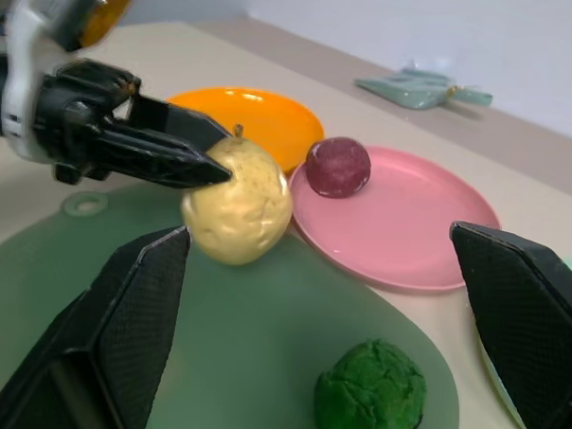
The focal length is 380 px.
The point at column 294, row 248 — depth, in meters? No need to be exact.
I'd say 0.31 m.
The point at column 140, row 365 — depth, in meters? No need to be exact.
I'd say 0.07 m.
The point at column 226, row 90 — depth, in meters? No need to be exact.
I'd say 0.48 m.
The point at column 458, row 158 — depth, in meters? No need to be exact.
I'd say 0.47 m.
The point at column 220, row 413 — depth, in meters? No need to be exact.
I'd say 0.20 m.
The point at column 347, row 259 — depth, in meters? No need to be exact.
I'd say 0.30 m.
